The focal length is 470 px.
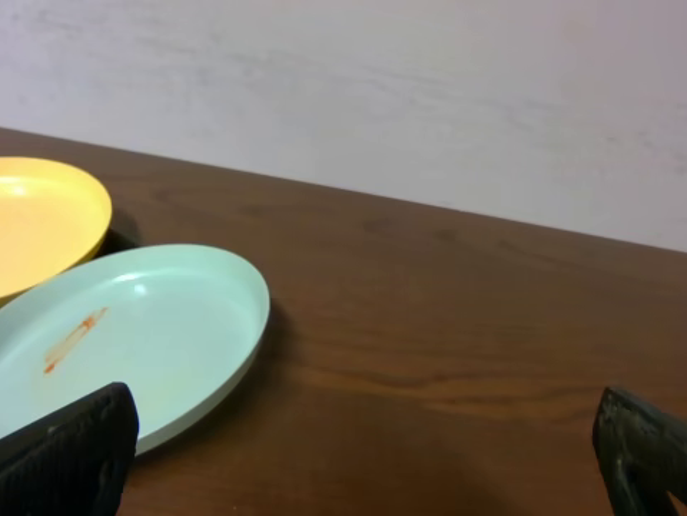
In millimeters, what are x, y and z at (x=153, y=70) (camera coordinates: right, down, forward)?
(-231, -228, 571)

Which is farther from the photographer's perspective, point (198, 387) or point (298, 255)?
point (298, 255)

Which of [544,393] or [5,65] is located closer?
[544,393]

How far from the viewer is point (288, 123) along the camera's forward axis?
22.96 inches

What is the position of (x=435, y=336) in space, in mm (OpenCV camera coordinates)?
(75, 63, 375)

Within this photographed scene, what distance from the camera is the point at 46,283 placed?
1.064ft

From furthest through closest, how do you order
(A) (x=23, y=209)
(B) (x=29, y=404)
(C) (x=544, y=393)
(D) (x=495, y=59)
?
(D) (x=495, y=59) → (A) (x=23, y=209) → (C) (x=544, y=393) → (B) (x=29, y=404)

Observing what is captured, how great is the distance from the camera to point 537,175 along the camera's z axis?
0.571m

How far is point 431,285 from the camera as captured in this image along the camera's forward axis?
43.8 cm

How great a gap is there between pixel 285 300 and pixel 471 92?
0.333 meters

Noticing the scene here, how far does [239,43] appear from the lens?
0.541 m

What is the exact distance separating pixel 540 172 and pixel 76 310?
51.4 centimetres

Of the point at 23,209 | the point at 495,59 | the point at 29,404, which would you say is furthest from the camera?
the point at 495,59

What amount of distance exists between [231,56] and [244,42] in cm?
2.4

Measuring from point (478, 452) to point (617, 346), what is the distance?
0.655 feet

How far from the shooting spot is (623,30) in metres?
0.477

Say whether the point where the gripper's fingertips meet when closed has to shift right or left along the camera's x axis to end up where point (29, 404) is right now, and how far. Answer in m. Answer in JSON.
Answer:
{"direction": "left", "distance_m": 0.179}

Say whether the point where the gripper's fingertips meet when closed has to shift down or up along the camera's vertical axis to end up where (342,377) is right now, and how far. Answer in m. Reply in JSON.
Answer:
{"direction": "down", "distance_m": 0.048}

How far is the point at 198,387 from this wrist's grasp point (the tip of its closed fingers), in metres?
0.210

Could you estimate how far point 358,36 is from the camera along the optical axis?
518 millimetres

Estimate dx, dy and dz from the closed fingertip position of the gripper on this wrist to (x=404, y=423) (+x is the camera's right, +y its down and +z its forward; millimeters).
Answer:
(36, 72, 204)

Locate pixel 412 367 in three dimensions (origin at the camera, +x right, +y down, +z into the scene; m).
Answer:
(0.052, 0.081, 0.342)

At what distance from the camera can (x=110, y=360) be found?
297mm

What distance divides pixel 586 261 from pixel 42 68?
0.702 m

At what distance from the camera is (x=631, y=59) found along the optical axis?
0.490 meters

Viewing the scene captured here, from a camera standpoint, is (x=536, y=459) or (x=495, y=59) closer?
(x=536, y=459)
